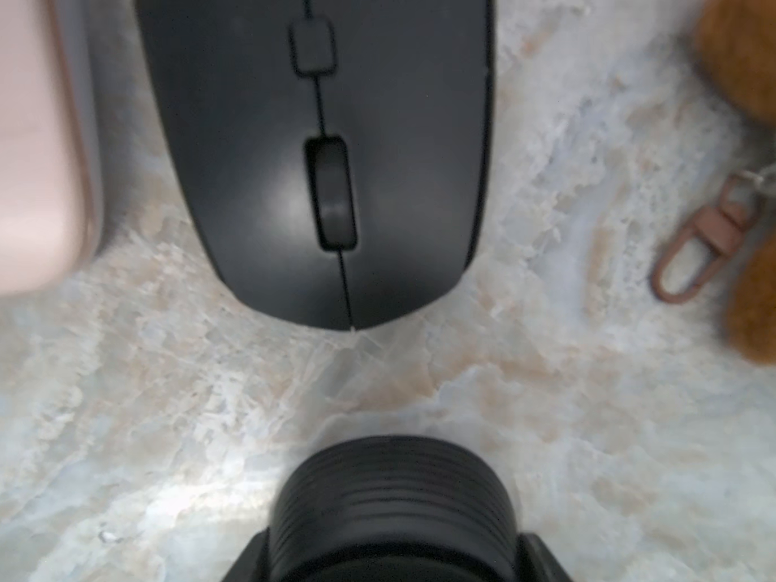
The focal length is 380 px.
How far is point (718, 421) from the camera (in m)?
0.098
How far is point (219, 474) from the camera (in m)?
0.096
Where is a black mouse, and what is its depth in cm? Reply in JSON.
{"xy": [326, 104], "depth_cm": 6.1}
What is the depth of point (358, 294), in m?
0.074
